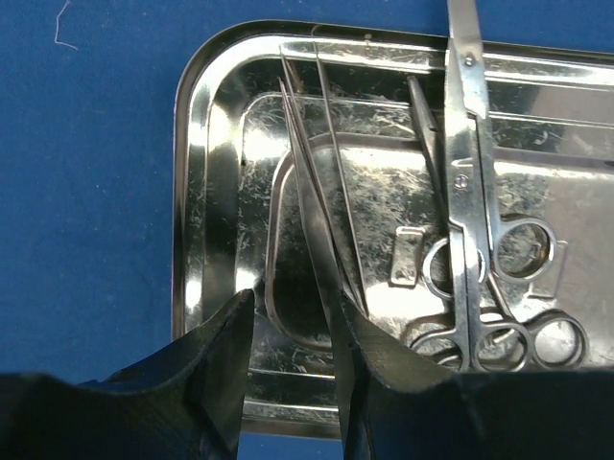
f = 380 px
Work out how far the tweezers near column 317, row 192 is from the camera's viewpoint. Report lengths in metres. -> 0.147 metres
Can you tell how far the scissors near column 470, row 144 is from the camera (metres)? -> 0.136 metres
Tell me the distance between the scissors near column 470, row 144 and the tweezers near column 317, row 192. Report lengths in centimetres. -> 5.9 centimetres
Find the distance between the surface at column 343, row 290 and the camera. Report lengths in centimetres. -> 15.5 centimetres
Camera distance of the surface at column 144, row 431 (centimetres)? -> 5.0 centimetres
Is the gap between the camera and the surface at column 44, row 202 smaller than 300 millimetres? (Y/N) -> Y
